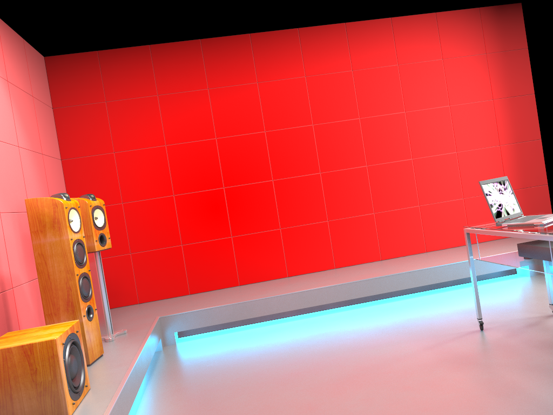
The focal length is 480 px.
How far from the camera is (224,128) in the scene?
480cm

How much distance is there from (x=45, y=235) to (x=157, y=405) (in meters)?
1.19

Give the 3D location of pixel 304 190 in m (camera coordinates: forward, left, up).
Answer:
(4.91, -0.29, 0.17)

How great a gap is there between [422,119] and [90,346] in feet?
12.7

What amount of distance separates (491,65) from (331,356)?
378 centimetres

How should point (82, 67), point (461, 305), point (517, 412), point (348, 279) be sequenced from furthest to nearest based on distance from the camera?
point (82, 67)
point (348, 279)
point (461, 305)
point (517, 412)

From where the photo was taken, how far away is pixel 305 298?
4096 millimetres

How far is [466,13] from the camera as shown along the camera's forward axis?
16.8 feet

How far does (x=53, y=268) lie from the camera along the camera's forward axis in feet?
9.33

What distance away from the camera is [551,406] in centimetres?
205

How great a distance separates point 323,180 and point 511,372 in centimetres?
282

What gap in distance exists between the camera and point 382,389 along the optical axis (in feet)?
8.14

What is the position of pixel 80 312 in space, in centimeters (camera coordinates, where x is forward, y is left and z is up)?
(284, 117, -62)

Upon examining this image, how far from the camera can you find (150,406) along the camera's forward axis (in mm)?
2749

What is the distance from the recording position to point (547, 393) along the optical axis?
2.17 meters

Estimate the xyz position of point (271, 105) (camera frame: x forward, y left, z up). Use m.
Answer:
(4.86, 0.05, 1.03)

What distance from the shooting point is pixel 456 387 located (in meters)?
2.38

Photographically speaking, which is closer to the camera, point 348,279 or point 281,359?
point 281,359

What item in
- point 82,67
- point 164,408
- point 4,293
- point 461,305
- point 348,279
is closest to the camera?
point 164,408

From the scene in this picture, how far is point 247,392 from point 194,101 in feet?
9.86

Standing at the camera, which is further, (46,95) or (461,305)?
(46,95)

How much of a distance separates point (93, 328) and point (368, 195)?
9.98 feet

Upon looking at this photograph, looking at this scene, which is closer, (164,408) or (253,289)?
(164,408)
